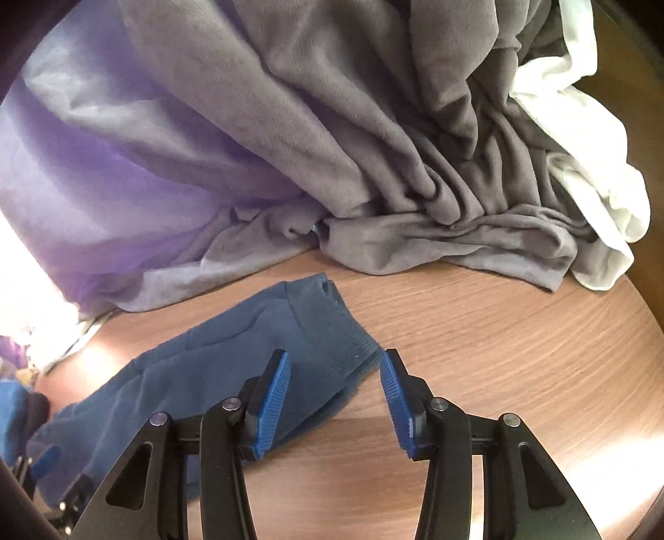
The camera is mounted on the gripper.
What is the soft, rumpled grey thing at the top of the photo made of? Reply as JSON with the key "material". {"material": "fabric"}
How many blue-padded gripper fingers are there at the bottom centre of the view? Two fingers
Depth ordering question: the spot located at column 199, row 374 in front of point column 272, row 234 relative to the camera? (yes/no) Yes.
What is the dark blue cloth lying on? The dark blue cloth is lying on a wooden-looking surface.
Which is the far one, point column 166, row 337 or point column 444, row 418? Point column 166, row 337.
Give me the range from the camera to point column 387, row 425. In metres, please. 0.132 meters.
